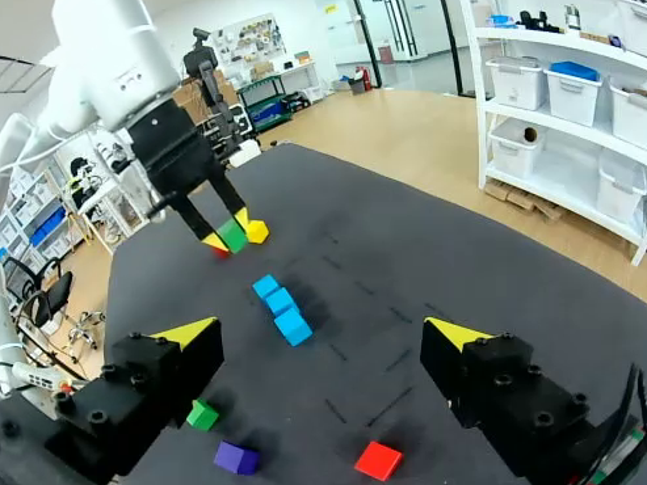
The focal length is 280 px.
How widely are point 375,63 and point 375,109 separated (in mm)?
1212

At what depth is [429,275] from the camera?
344 millimetres

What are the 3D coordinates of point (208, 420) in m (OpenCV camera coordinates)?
(-0.136, 0.211, 0.257)

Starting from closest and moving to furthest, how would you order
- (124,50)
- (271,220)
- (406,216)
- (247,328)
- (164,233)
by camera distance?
(124,50) < (247,328) < (406,216) < (271,220) < (164,233)

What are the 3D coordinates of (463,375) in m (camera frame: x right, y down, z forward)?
(0.042, 0.042, 0.070)

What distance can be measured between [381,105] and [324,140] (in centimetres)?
107.6

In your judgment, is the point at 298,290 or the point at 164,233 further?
the point at 164,233

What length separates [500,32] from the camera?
0.80m

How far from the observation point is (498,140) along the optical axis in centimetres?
123.5

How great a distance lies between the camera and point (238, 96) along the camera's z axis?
11.751 ft

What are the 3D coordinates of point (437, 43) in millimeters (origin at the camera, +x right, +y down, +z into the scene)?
(1497, -2598, 2725)

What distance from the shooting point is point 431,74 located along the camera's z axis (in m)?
3.10

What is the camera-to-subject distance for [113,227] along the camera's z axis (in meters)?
2.63

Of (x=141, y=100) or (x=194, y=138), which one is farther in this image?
(x=194, y=138)

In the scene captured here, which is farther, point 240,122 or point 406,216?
point 240,122

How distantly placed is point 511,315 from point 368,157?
7.129ft

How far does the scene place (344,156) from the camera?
7.960ft

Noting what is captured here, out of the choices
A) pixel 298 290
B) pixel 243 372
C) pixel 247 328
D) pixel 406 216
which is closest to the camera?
pixel 243 372

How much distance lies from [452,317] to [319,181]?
0.42m

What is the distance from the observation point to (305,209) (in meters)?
0.54

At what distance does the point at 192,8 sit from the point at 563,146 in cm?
462.7

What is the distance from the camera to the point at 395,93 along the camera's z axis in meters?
3.51

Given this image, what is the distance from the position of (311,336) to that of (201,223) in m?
0.19
